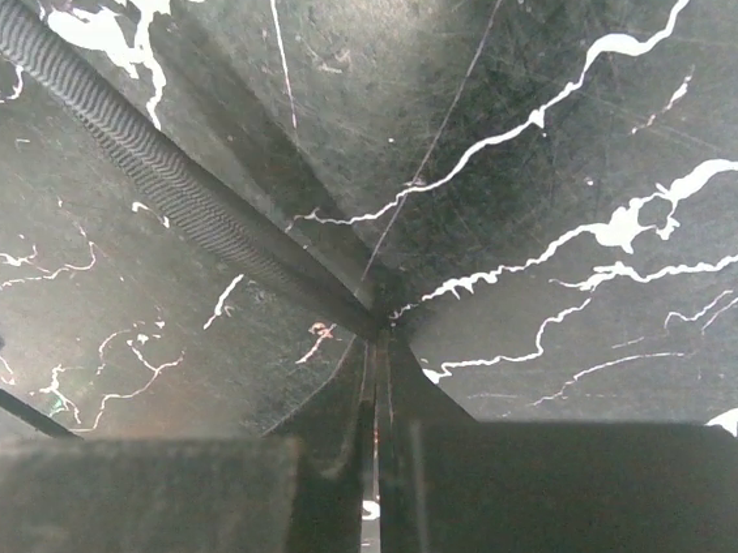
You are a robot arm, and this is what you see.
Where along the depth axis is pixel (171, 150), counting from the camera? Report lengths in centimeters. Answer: Looks like 11.6 cm.
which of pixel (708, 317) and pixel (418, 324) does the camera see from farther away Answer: Pixel (418, 324) lies farther out.
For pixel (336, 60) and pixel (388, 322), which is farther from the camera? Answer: Probably pixel (388, 322).
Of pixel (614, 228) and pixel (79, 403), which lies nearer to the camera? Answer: Pixel (614, 228), by the look of it.
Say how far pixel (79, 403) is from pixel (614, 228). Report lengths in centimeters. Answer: My estimate is 21.6 cm.
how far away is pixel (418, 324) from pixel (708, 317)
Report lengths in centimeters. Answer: Just about 6.6 cm.
